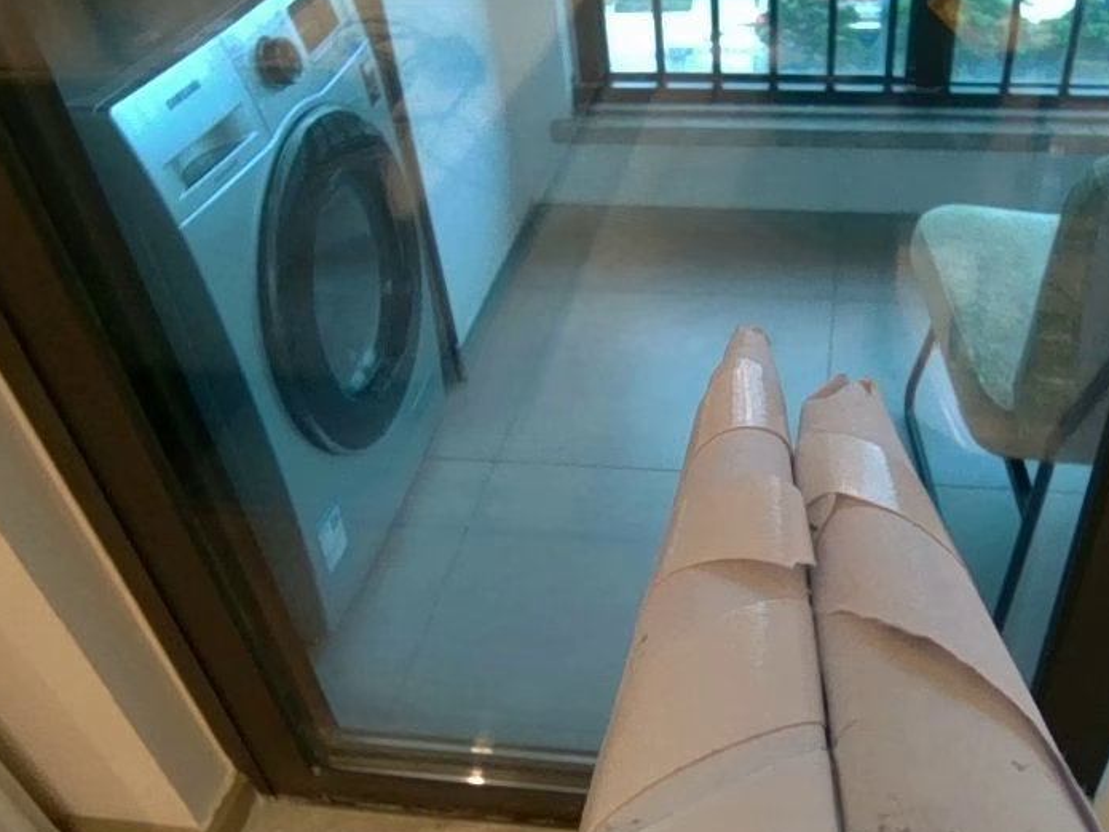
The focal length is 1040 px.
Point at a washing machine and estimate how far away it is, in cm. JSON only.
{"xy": [291, 128], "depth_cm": 75.6}
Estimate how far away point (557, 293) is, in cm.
81.9
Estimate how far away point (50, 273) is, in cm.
79.1
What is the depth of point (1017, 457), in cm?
84.9
